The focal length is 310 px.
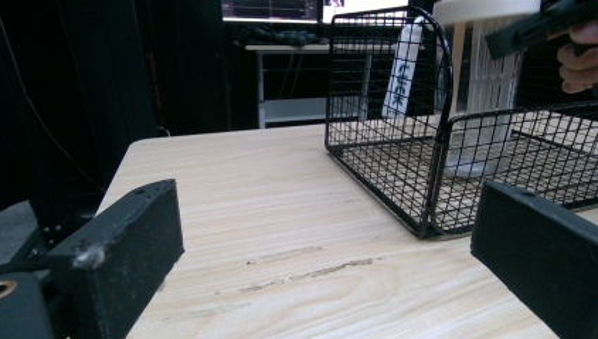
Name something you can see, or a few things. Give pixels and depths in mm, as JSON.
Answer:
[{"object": "basket", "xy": [438, 176], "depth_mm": 215}]

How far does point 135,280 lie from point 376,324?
0.15 meters

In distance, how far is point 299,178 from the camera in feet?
1.15

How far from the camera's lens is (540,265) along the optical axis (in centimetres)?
6.8

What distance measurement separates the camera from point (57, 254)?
5.3 cm

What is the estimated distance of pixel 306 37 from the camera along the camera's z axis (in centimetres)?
191.6

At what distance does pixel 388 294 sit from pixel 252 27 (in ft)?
6.34

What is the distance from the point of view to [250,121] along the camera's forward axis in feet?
7.28

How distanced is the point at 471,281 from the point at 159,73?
1781 mm

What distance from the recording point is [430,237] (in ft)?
0.81

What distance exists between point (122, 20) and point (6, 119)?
54.4 centimetres

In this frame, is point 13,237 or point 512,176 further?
point 13,237

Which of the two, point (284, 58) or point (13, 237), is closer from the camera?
point (13, 237)

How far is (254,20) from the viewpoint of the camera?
2028 mm

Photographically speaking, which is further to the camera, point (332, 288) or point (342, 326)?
point (332, 288)

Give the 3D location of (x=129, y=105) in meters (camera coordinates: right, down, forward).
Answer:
(-0.749, -0.282, 1.355)

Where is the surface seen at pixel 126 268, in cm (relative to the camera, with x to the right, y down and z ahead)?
(-3.6, 2.1, 6.3)

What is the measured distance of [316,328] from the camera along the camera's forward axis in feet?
0.56
